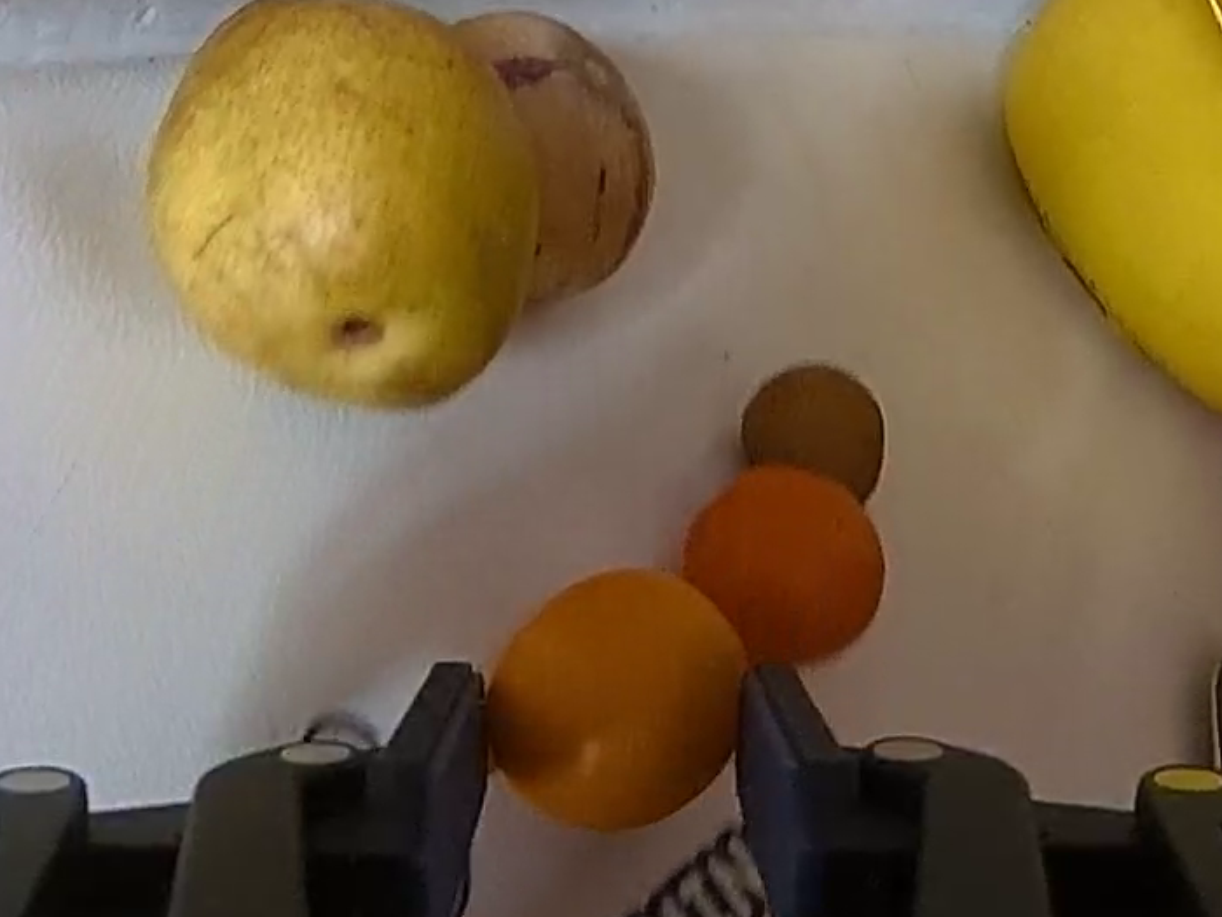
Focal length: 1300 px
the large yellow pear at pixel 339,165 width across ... 0.053 metres
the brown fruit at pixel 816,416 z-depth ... 0.232 metres
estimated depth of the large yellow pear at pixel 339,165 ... 0.154 metres
